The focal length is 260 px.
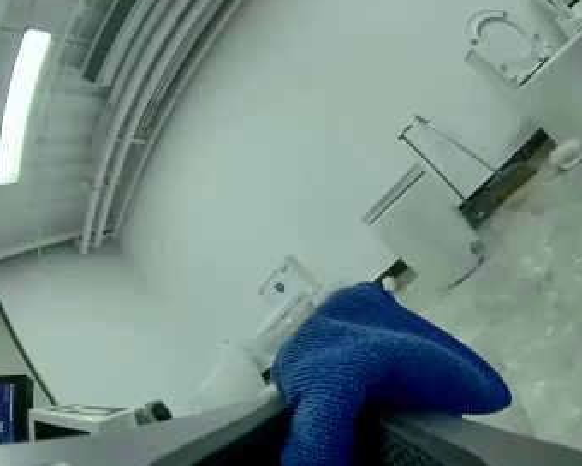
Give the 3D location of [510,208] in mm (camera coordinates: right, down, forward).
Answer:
(1014, -151, 964)

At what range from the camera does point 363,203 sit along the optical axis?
68.35 inches

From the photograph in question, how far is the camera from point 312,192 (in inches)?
73.67

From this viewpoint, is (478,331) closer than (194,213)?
Yes

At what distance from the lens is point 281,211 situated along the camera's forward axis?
78.97 inches

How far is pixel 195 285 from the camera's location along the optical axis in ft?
8.411

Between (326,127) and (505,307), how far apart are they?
5.044 ft

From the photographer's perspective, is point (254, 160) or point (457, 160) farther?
point (254, 160)

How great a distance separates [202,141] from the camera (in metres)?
2.158

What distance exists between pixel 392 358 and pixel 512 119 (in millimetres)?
1885

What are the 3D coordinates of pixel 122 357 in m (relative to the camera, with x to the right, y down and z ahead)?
(-1.686, 1.142, 2.165)

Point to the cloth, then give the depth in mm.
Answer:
[367, 355], 78 mm

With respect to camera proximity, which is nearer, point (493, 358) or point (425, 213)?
point (493, 358)

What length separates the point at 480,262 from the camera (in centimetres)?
85.0

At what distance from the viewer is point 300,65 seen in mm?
1689

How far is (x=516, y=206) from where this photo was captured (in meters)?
0.934

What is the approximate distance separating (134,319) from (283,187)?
2094 mm

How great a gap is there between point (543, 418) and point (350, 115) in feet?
5.816
